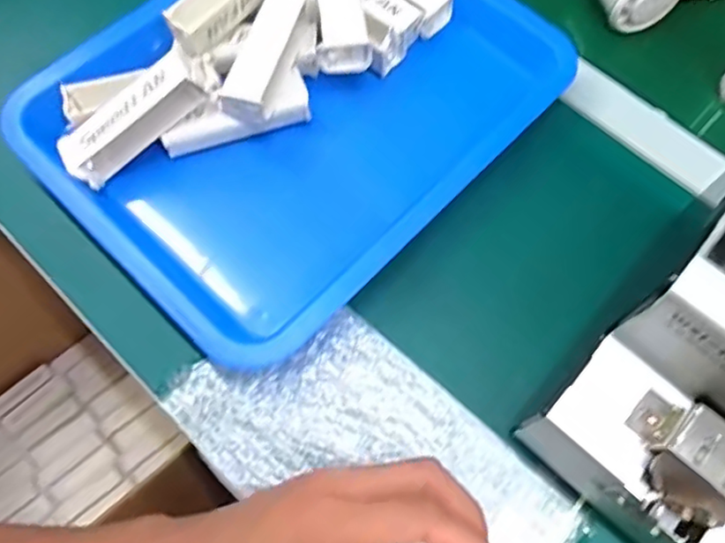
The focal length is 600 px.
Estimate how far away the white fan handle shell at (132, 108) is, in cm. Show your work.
Endpoints: (66, 171), (200, 60)
Real span ~ 11.1 cm
Span in pixels = sqrt((200 - 66)**2 + (171 - 60)**2) = 174 px
Depth = focal length * real span / span in pixels = 600 * 11.1 / 174 = 38.3 cm
